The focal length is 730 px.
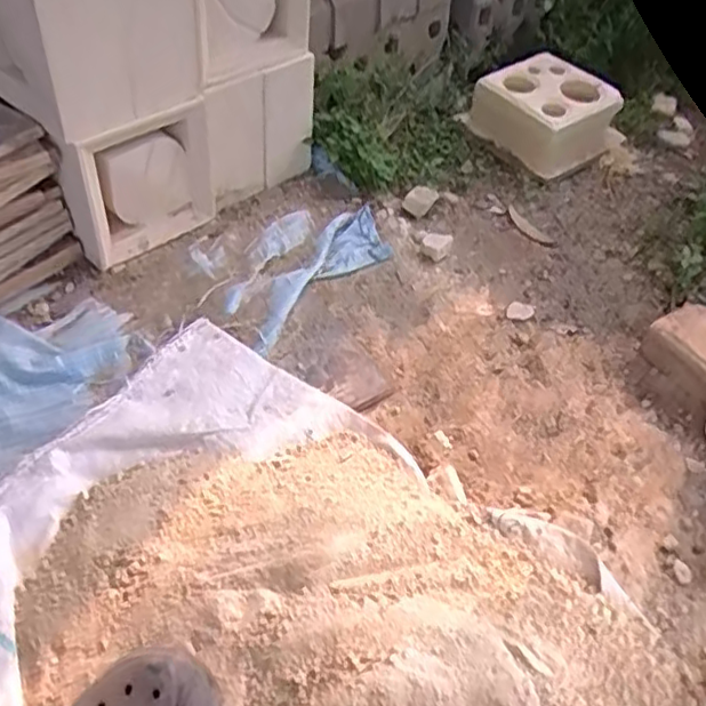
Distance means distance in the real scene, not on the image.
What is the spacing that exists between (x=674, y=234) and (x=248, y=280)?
27.29 inches

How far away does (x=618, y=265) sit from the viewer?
3.686 ft

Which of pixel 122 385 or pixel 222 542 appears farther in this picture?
pixel 122 385

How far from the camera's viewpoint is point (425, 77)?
1.398 meters

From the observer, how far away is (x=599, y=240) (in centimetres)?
117.9

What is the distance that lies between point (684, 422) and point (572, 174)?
591 mm

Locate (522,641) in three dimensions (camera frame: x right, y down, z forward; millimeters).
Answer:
(148, 252, 634)

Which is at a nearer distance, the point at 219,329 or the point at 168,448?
the point at 168,448

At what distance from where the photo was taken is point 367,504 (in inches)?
29.65

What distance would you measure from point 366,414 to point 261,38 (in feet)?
1.984

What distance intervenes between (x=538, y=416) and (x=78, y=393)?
0.559 m

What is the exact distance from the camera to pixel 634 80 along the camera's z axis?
151.8 centimetres

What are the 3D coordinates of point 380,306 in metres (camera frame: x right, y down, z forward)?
(0.040, -0.066, 1.040)

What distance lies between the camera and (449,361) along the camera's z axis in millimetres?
970

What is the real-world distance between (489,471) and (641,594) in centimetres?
20.5

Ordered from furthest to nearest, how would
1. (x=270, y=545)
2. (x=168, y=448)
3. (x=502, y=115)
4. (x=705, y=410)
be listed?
1. (x=502, y=115)
2. (x=705, y=410)
3. (x=168, y=448)
4. (x=270, y=545)

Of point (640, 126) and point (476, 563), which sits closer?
point (476, 563)

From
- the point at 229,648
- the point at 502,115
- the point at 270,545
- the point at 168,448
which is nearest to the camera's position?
the point at 229,648

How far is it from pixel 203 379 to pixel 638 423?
54.1 centimetres

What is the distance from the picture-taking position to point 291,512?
2.420 ft

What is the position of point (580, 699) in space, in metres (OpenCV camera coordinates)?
(0.194, 0.295, 0.618)

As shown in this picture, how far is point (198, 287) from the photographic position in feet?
3.293

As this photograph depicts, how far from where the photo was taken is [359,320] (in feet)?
3.312
